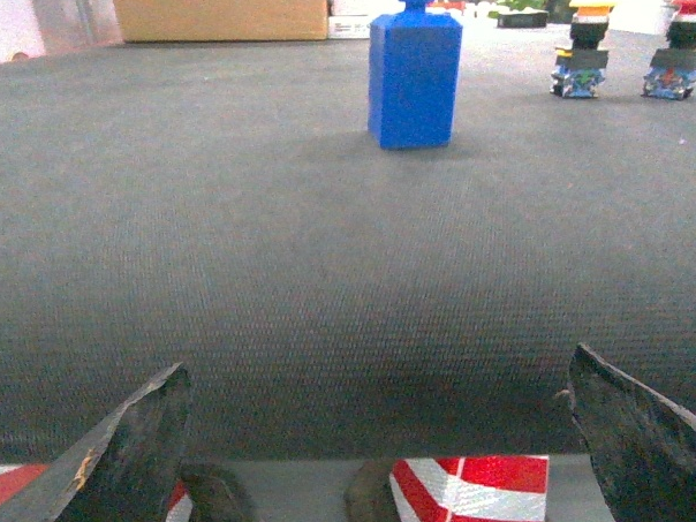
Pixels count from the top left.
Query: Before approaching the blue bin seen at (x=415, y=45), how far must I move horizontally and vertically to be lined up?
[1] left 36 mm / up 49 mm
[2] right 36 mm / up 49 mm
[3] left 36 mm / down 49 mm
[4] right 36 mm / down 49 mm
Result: 2
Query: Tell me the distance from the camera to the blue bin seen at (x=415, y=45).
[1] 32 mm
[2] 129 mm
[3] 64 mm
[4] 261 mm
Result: 4
